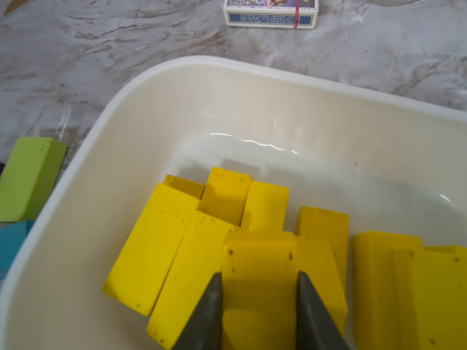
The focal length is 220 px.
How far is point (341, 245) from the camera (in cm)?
13.0
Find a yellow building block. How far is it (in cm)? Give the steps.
Pixel: (140, 270)
Opposite edges: (127, 238), (173, 258)
Span in the image = √((173 − 127)² + (258 − 238)²) = 50 px
Physical span ≈ 2.8 cm
Distance from the camera = focal length × physical span ÷ span in the image = 220 × 2.8 ÷ 50 = 12.3 cm
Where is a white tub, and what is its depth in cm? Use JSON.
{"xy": [448, 176], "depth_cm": 13.6}
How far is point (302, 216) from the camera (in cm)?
13.8
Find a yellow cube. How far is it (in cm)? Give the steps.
Pixel: (268, 196)
Opposite edges: (245, 204), (285, 212)
Span in the image = √((285 − 245)² + (212 − 204)²) = 41 px
Physical span ≈ 2.4 cm
Distance from the camera = focal length × physical span ÷ span in the image = 220 × 2.4 ÷ 41 = 12.9 cm
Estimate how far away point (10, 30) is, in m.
0.231
